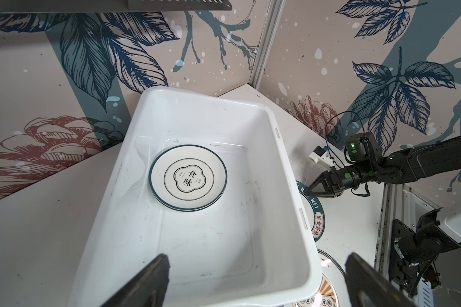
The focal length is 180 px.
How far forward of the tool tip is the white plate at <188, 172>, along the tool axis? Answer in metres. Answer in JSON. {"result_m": 0.34}
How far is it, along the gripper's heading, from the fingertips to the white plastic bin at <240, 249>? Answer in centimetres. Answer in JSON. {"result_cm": 21}
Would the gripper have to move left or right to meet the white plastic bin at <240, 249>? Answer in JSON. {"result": "left"}
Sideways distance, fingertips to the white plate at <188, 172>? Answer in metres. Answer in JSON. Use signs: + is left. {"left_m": 0.17}
